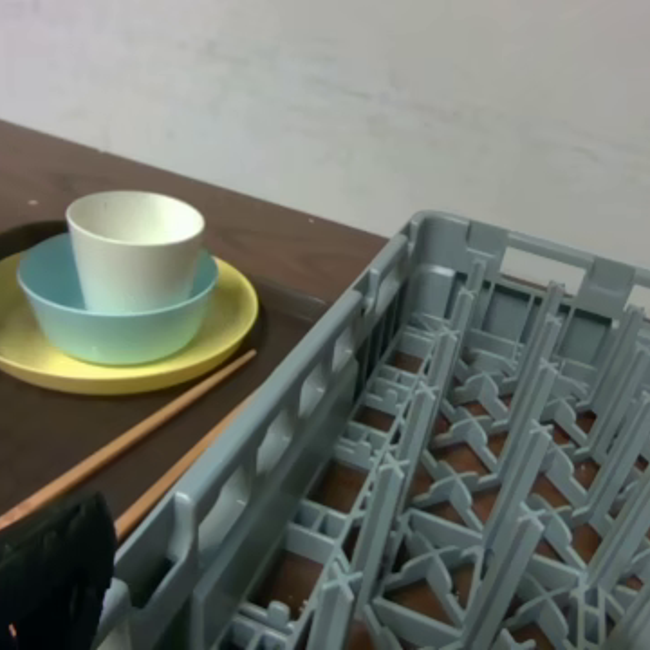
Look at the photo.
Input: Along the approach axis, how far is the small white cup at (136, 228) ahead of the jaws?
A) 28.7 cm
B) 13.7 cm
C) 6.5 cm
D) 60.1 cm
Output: A
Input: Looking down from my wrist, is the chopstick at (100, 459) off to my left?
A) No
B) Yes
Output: B
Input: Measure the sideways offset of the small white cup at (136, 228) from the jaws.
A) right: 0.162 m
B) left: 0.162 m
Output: B
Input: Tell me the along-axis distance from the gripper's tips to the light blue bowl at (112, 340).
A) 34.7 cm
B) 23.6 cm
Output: B
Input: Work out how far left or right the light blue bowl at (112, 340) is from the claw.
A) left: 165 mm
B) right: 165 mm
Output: A
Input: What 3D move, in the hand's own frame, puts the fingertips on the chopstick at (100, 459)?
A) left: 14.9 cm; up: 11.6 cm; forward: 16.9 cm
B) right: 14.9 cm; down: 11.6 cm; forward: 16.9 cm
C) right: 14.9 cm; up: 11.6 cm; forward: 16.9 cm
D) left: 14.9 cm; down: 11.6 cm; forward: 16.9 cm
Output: D
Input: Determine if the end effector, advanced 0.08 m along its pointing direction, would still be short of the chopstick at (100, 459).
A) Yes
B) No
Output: A
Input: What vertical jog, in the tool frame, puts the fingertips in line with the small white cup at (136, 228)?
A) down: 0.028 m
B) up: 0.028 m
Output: A
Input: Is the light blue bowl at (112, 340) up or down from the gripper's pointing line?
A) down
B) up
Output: A
